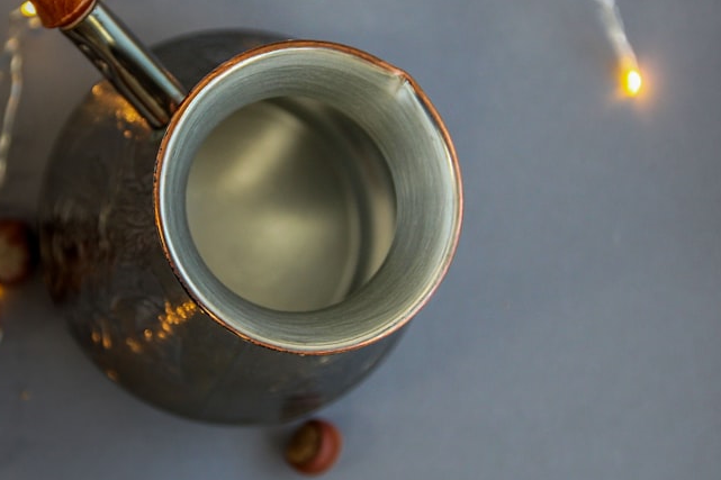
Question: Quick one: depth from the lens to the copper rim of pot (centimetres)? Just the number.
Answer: 32.4

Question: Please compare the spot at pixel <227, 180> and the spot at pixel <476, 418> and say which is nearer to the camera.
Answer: spot at pixel <227, 180>

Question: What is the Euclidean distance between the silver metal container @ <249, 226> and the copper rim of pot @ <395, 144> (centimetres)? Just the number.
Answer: 4.2

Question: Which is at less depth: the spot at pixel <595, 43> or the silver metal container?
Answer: silver metal container

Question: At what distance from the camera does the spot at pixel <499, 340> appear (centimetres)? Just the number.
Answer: 42.4

